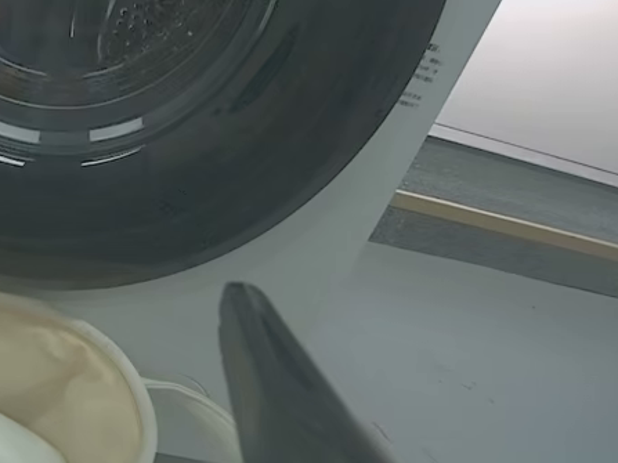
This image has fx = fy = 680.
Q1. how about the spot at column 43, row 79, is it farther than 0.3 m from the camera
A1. Yep

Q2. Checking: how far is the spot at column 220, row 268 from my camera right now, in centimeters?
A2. About 57.6 cm.

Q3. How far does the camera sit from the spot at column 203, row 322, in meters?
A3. Roughly 0.606 m from the viewpoint.

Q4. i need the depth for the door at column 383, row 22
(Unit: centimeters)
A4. I'd estimate 46.7 cm.

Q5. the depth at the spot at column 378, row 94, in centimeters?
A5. Approximately 48.6 cm.

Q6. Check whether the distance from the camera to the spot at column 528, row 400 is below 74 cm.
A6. Nope

